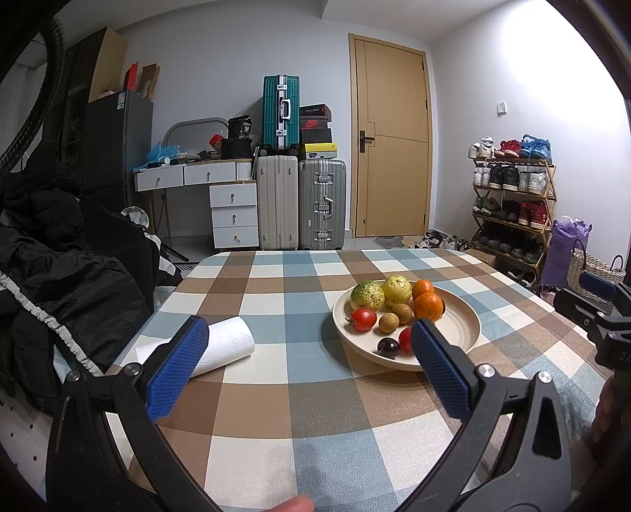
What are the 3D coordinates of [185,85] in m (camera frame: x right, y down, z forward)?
(-1.157, -1.526, 1.694)

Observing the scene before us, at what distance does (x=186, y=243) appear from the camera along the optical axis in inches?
81.14

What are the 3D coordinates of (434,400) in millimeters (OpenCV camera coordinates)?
(116, 142, 169)

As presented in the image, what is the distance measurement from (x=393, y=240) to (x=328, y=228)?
860 mm

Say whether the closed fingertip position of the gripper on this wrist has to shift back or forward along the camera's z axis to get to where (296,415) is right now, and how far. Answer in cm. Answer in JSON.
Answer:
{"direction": "forward", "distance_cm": 3.7}

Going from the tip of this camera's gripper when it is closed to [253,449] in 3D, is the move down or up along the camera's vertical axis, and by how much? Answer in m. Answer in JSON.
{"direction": "down", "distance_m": 0.118}

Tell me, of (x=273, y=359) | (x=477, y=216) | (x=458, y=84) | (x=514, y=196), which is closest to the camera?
(x=273, y=359)

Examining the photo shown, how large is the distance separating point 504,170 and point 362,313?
5.151 feet

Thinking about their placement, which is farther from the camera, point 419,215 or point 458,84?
point 419,215

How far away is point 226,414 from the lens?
0.161 m

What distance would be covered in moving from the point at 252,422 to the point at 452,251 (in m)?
0.637

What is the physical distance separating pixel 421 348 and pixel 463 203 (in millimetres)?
2362

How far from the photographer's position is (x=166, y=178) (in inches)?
58.65

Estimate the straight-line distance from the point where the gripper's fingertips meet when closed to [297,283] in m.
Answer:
0.291

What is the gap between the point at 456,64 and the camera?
153.0cm

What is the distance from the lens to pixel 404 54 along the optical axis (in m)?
1.840

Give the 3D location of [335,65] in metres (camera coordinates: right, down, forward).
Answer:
(0.257, -1.745, 1.833)

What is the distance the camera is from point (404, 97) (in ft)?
6.574

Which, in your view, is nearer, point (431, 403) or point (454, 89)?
point (431, 403)

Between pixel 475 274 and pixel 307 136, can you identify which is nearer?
pixel 475 274

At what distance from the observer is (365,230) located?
2.389m

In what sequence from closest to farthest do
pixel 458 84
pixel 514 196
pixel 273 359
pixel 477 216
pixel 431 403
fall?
pixel 431 403, pixel 273 359, pixel 514 196, pixel 477 216, pixel 458 84

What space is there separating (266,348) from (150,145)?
236.7 centimetres

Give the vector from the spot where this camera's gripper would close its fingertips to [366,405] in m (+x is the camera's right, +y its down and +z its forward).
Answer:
(0.052, 0.105, 0.046)

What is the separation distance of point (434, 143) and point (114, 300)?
9.208 ft

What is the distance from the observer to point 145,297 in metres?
0.480

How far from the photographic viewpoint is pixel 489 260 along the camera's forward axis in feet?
4.154
